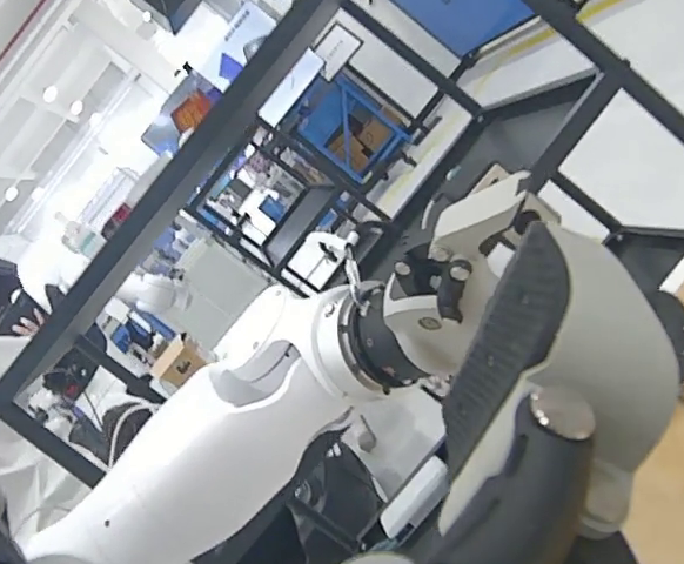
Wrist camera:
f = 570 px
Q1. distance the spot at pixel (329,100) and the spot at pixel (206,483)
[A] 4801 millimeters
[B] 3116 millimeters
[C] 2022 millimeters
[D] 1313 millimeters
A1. [B] 3116 millimeters

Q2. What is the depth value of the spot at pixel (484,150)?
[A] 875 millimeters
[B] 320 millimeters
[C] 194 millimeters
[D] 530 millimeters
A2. [A] 875 millimeters

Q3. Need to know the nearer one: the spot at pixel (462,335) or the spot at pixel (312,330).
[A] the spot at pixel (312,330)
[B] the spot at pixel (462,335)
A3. [B] the spot at pixel (462,335)

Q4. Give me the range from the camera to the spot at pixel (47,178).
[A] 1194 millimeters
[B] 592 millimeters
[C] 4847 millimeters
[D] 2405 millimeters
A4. [C] 4847 millimeters

